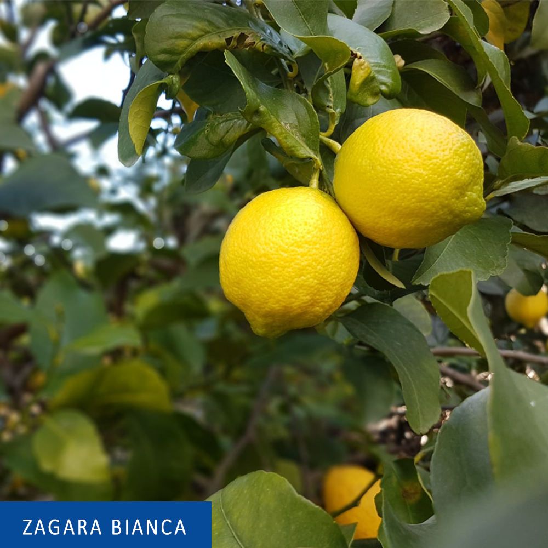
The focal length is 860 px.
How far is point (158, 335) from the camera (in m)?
1.132
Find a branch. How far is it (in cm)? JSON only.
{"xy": [246, 434], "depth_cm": 98.7}
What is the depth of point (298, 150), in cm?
42.4
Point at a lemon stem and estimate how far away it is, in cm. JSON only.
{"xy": [357, 498], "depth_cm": 55.0}
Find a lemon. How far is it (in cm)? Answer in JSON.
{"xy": [410, 178], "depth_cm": 40.7}
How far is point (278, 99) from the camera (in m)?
0.428
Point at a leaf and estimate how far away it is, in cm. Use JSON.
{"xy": [402, 359], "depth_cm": 45.1}
